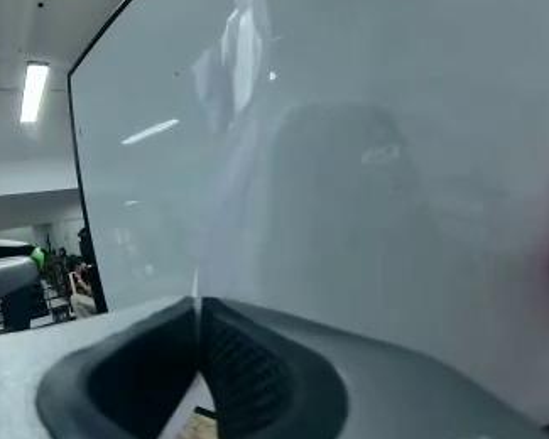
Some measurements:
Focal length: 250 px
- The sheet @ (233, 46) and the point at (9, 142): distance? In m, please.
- About 4.443m
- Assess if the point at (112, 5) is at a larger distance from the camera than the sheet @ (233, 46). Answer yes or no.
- Yes
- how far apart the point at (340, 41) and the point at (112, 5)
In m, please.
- About 3.233m
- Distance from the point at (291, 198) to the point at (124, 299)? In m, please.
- About 0.473m
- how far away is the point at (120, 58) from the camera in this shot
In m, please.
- About 0.407m
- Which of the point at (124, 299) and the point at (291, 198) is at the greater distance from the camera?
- The point at (124, 299)
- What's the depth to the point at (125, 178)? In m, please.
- About 0.451m
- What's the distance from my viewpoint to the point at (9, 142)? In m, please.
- About 2.358m
